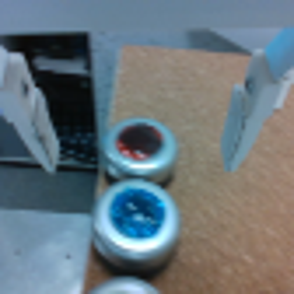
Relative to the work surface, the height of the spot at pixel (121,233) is 0.041 metres.
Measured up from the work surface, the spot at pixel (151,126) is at 0.039 metres.
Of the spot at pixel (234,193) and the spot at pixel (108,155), the spot at pixel (108,155) is higher.
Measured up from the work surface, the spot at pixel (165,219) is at 0.040 metres.
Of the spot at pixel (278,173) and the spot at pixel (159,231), the spot at pixel (159,231) is higher.
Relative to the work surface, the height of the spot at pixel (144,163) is 0.038 metres.
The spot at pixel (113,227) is 0.041 metres above the work surface.
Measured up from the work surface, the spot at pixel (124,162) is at 0.037 metres.
